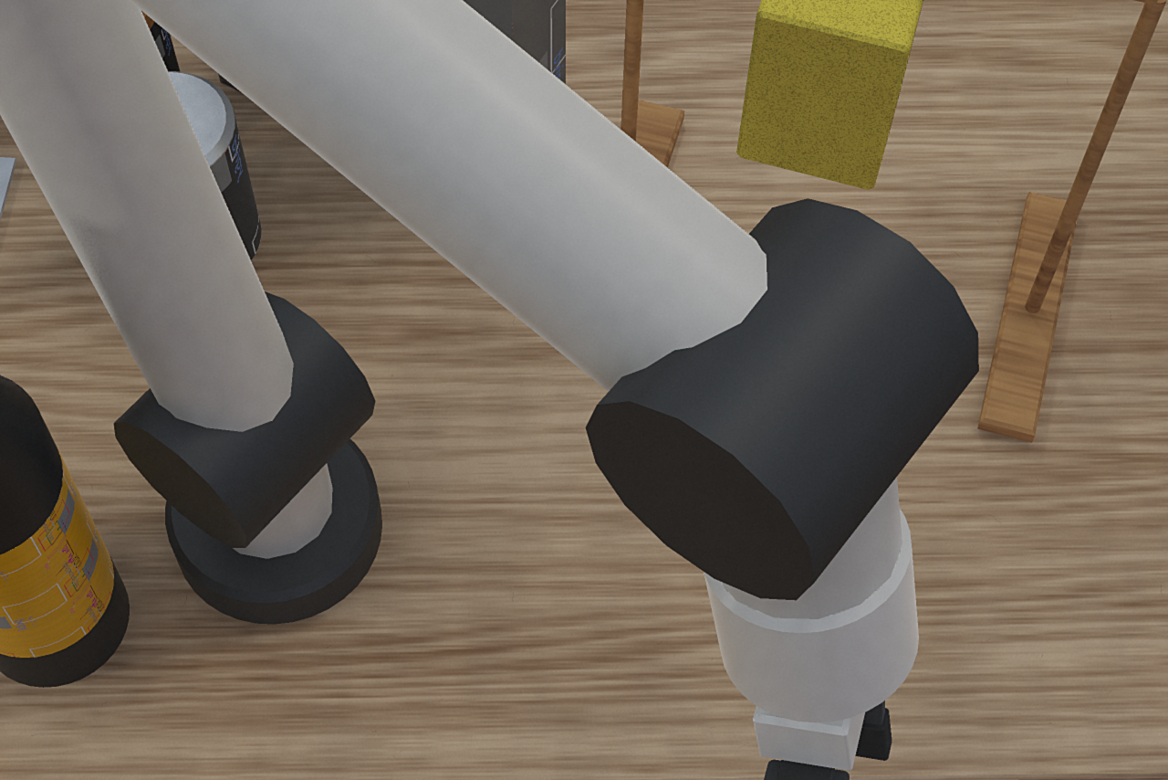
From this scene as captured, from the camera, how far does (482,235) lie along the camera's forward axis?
1.792ft

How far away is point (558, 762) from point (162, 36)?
449mm

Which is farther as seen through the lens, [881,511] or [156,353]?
[156,353]

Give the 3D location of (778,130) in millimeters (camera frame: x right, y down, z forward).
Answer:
(96, -127, 921)

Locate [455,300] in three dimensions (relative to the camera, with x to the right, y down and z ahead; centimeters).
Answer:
(-7.3, -5.0, 106.4)

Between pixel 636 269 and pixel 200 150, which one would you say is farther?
pixel 200 150

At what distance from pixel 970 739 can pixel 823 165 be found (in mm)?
295

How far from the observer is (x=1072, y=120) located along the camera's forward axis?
113.4 cm

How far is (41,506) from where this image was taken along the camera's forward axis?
817 millimetres

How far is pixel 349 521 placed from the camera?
95.6 centimetres

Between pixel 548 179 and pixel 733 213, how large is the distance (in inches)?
22.32

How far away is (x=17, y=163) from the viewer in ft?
3.638

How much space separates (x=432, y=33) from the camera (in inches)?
21.41

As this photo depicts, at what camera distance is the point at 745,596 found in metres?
0.604

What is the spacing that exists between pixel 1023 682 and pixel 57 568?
47.8 cm

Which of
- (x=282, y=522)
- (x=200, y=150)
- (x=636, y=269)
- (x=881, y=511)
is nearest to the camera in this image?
(x=636, y=269)

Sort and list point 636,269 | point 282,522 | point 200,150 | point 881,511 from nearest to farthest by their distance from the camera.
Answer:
point 636,269
point 881,511
point 200,150
point 282,522

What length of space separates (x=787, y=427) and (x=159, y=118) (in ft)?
1.012

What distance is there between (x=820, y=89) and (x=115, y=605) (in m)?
0.429

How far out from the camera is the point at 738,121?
1131 millimetres

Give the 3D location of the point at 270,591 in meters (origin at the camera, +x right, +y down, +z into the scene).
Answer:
(-0.156, 0.100, 0.936)

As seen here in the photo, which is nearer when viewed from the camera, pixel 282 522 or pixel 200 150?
pixel 200 150

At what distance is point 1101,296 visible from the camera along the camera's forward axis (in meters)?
1.071
